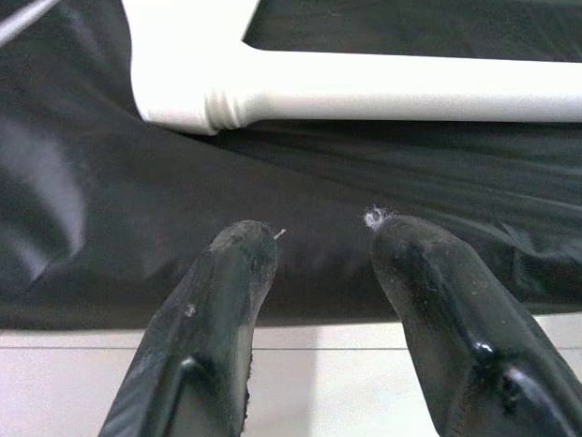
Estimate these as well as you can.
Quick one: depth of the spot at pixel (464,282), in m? 0.064 m
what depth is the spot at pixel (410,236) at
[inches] 3.1 in
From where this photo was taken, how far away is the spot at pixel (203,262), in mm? 74 mm
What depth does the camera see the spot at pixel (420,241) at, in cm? 7.6 cm
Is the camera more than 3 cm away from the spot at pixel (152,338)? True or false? true
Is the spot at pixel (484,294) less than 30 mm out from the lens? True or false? false
